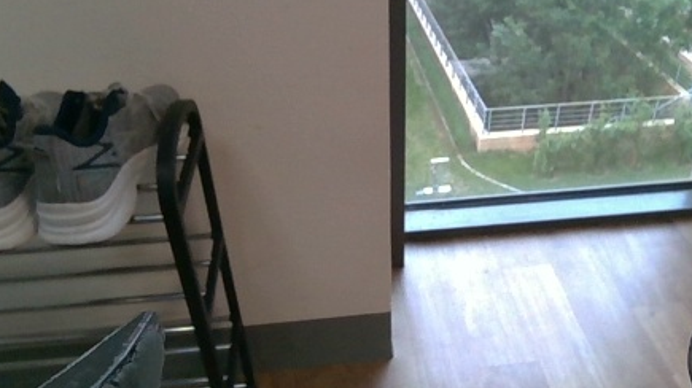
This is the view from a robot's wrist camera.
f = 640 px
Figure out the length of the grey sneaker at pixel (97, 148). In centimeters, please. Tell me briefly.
The estimated length of the grey sneaker at pixel (97, 148) is 16 centimeters.
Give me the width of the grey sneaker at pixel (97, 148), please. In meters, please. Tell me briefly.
To grasp the grey sneaker at pixel (97, 148), the gripper must open about 0.10 meters.
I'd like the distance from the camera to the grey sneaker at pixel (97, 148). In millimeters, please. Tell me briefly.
The grey sneaker at pixel (97, 148) appears at a camera distance of 556 millimeters.
